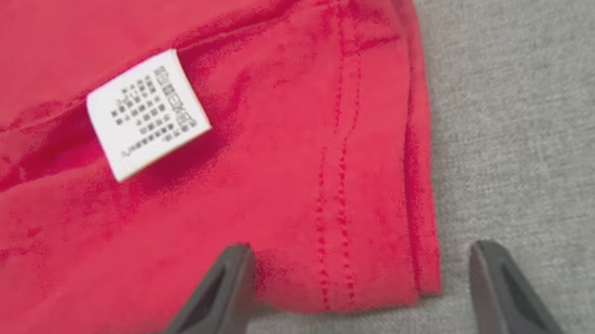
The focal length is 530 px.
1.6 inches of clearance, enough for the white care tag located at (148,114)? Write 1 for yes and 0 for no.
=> 1
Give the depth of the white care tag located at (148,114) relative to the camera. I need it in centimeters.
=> 12.5 centimeters
